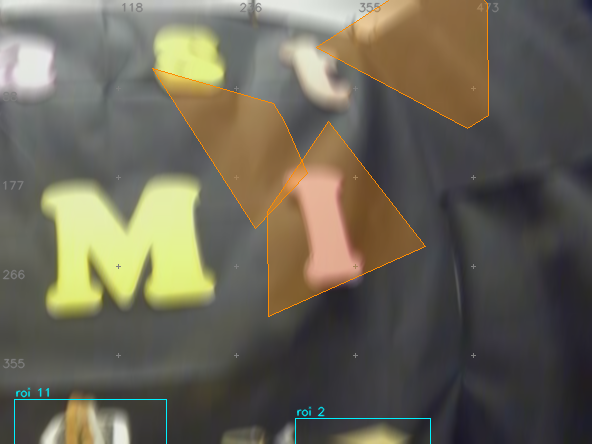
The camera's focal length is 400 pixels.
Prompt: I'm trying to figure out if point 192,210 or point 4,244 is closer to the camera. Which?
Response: point 4,244

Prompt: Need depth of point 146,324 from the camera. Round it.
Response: roughly 28 in

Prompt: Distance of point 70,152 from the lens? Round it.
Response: roughly 31 in

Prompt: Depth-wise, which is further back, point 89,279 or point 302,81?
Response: point 302,81

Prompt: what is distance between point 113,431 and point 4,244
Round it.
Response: roughly 20 in

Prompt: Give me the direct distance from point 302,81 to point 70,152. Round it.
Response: roughly 28 in

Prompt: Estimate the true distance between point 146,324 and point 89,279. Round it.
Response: roughly 6 in

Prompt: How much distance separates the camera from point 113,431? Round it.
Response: roughly 17 in

